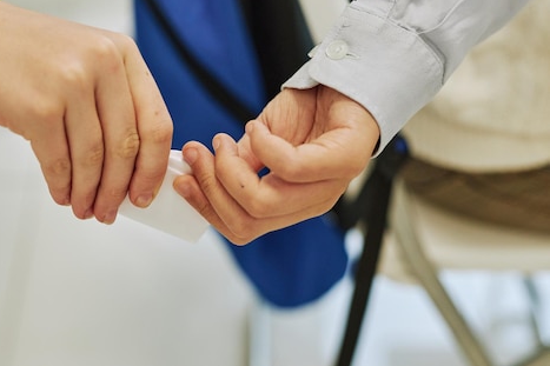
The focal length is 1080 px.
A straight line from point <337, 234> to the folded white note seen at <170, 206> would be 221 mm long.
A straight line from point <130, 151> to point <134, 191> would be 29 mm long.
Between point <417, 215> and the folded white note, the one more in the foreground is the folded white note.
